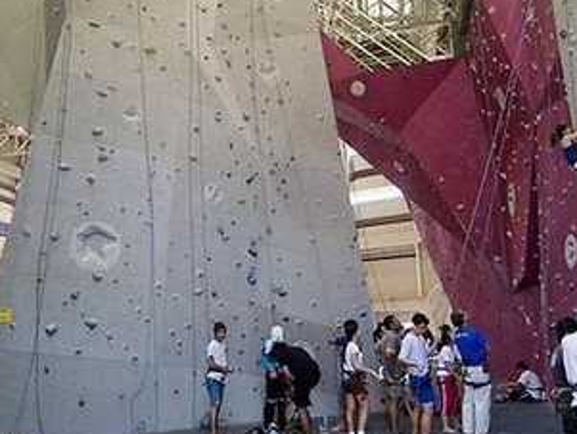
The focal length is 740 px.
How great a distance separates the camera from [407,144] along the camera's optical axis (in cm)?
1177

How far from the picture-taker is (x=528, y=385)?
408 inches

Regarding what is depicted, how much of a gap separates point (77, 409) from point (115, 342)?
0.68 metres

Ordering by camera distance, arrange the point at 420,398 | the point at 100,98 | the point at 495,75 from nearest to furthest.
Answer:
1. the point at 420,398
2. the point at 100,98
3. the point at 495,75

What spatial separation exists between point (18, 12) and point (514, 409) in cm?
744

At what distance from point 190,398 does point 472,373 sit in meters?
2.62

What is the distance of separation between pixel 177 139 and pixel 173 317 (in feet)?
6.04

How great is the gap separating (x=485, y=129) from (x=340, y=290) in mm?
4215

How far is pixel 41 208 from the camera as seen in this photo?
22.0ft

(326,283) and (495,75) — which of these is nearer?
(326,283)

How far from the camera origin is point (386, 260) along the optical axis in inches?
1051

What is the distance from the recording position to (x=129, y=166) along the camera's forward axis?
724cm

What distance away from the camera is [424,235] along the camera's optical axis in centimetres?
1434

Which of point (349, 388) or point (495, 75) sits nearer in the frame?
point (349, 388)

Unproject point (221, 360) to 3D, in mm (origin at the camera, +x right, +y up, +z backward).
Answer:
(-582, -1221, -6354)

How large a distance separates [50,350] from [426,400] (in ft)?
10.7

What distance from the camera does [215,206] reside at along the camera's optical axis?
25.4 ft

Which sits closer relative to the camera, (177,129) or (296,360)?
(296,360)

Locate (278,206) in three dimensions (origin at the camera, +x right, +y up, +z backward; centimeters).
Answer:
(-12, 12, -830)

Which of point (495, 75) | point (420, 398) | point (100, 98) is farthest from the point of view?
point (495, 75)

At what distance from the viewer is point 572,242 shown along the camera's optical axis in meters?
7.92

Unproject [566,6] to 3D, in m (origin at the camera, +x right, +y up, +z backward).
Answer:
(2.59, 1.97, -7.11)

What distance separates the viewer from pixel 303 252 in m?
8.38
